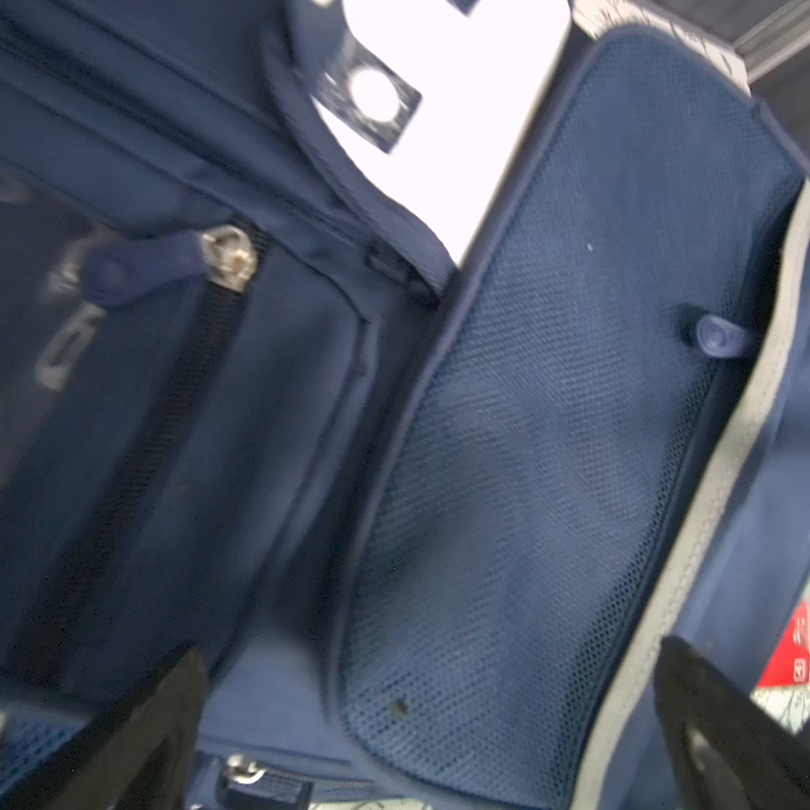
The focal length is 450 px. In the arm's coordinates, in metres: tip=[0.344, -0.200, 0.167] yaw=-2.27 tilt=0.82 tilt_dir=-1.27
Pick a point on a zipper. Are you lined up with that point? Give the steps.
Zipper: at (235, 246)
Spot straight below the gripper: (378, 639)
Offset right in the image ≈ -0.039 m
Offset up in the image ≈ 0.091 m
Image right, in the arm's axes = (cos(yaw), sin(yaw)) = (cos(-2.27), sin(-2.27)) = (-0.644, -0.765)
Image up, in the arm's axes = (-sin(yaw), cos(yaw)) = (0.765, -0.644)
Move = offset right × image right + offset up × image up = -0.039 × (-0.644, -0.765) + 0.091 × (0.765, -0.644) = (0.095, -0.029) m
Target = tip + move = (0.344, -0.200) + (0.095, -0.029) = (0.439, -0.229) m
Distance to move = √(0.095² + (-0.029)²) = 0.099 m
Lined up (within 0.02 m)? 0.099 ≥ 0.02, so no
